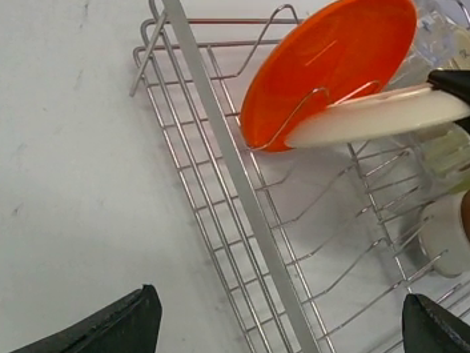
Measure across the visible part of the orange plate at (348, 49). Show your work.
True size ≈ 14.1 cm
Opposite edges: (241, 119), (415, 8)
Size in pixels = √((415 - 241)² + (119 - 8)²) = 206 px
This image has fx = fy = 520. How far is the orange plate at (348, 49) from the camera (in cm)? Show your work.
Depth = focal length × true size / size in pixels = 520 × 14.1 / 206 = 35.6 cm
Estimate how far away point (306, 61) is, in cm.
33.5
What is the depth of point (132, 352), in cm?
12.8
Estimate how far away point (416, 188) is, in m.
0.517
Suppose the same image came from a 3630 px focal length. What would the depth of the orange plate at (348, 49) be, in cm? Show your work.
Depth = focal length × true size / size in pixels = 3630 × 14.1 / 206 = 248.5 cm
